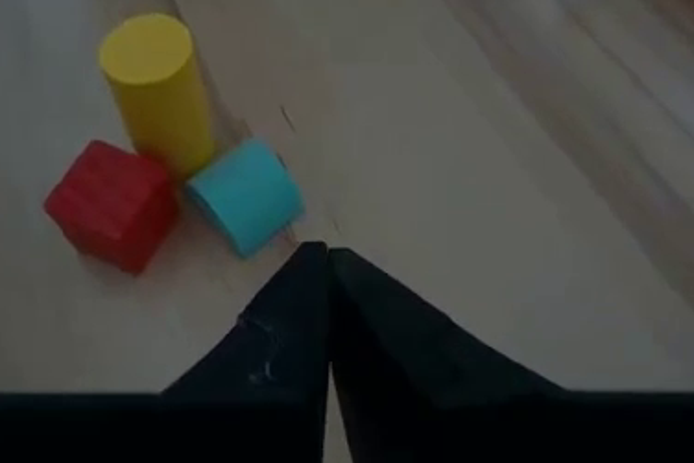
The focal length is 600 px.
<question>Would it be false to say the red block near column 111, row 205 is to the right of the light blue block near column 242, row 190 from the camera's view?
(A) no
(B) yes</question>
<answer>B</answer>
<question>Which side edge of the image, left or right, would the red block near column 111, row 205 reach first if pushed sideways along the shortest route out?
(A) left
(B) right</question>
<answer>A</answer>
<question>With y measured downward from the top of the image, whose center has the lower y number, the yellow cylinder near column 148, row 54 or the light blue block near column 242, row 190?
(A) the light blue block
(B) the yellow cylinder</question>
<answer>B</answer>
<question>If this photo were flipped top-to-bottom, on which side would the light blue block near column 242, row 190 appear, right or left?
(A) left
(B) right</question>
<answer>A</answer>
